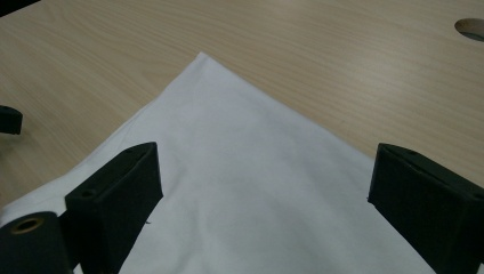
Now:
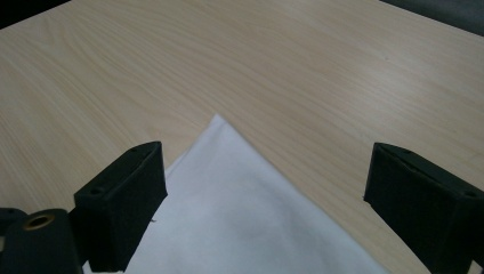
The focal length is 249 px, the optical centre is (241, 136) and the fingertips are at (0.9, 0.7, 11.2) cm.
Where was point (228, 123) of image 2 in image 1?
[211, 58]
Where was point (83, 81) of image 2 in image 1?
[84, 45]
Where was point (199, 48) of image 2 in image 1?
[185, 13]
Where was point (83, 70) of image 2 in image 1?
[83, 37]
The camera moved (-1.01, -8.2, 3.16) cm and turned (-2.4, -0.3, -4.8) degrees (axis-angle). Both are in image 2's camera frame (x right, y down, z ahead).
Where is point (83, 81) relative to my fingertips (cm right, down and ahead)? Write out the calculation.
In image 1: (84, 45)
Lens distortion: small
With the camera's turn undone = (84, 45) rotated by (2.4, 0.3, 4.8) degrees = (92, 20)
Shift in y = 20 − 81 = -61 px
Pixels from centre = 20 − 136 = -116 px
Depth = (focal length × move down − pixels from centre × move ahead) / shift = (249 × (-8.2) − (-116) × 3.16) / (-61) = (-2041.8 − (-366.56)) / (-61) = -1675.24 / (-61) = 27.5 cm
Right of the camera = (x − centre x) × depth / focal length = (83 − 241) × 27.5 / 249 = -17.4 cm
Down from the camera = (y − centre y) × depth / focal length = (81 − 136) × 27.5 / 249 = -6.1 cm
From the fingertips = (right, down, depth) − fingertips = (-17.4, -6.1, 27.5) − (0.9, 0.7, 11.2) = (-18.3, -6.8, 16.3) cm
Between the fingers? no
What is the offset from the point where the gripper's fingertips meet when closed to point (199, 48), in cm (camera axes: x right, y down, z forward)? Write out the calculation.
In image 1: (185, 13)
Lens distortion: small
With the camera's turn undone = (185, 13) rotated by (2.4, 0.3, 4.8) degrees = (196, -4)
Shift in y = -4 − 48 = -52 px
Pixels from centre = -4 − 136 = -140 px
Depth = (focal length × move down − pixels from centre × move ahead) / shift = (249 × (-8.2) − (-140) × 3.16) / (-52) = (-2041.8 − (-442.4)) / (-52) = -1599.4 / (-52) = 30.8 cm
Right of the camera ≈ -5.3 cm
Down from the camera ≈ -11.0 cm
From the fingertips = (right, down, depth) − fingertips = (-5.3, -11.0, 30.8) − (0.9, 0.7, 11.2) = (-6.2, -11.7, 19.6) cm
Between the fingers? no
